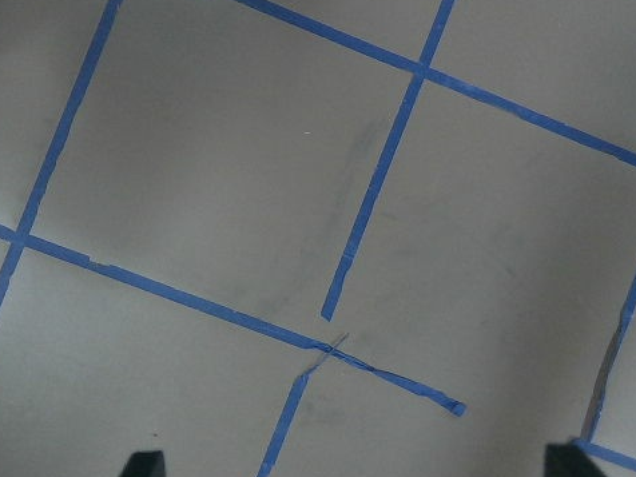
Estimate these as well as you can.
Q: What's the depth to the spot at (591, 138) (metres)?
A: 0.522
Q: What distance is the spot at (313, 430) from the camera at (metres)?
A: 0.503
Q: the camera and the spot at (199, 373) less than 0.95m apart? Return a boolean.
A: True
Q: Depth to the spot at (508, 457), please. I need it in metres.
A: 0.520
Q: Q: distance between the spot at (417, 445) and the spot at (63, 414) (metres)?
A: 0.285
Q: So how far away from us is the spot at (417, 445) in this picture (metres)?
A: 0.512
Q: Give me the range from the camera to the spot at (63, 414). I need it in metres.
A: 0.481
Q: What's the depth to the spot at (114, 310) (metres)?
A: 0.484
